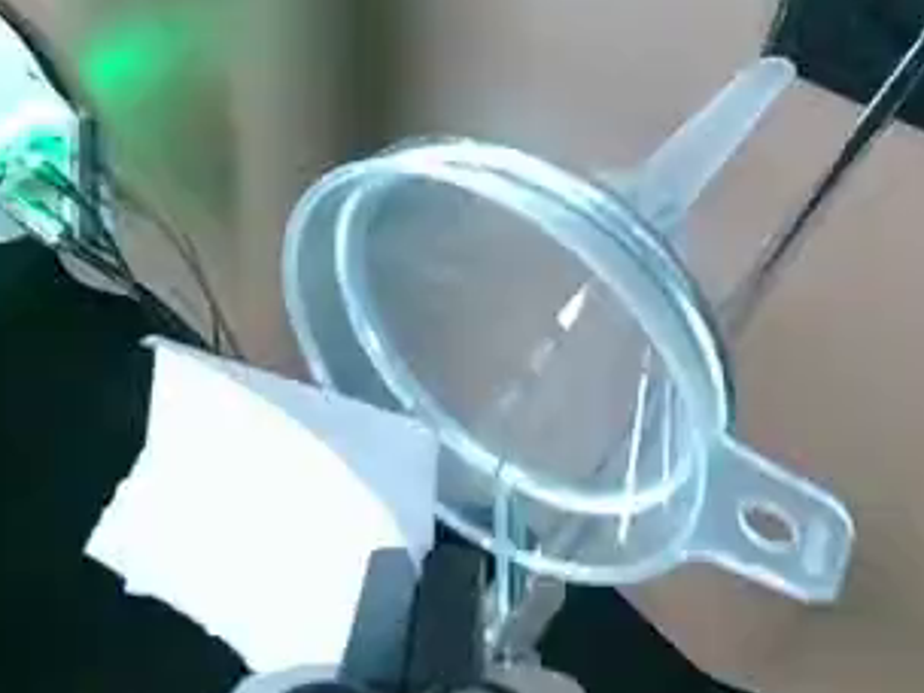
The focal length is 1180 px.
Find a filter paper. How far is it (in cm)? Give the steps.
Pixel: (253, 493)
Opposite edges: (228, 643), (306, 384)
Apparent size = sqrt((306 - 228)^2 + (643 - 384)^2) = 270 px
Real size: about 4.0 cm
Distance = focal length * real size / apparent size = 1180 * 4.0 / 270 = 17.5 cm
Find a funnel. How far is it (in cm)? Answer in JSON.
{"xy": [493, 338], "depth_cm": 23.5}
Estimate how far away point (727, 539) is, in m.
0.194
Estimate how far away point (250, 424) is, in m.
0.180
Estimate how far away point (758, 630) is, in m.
0.772
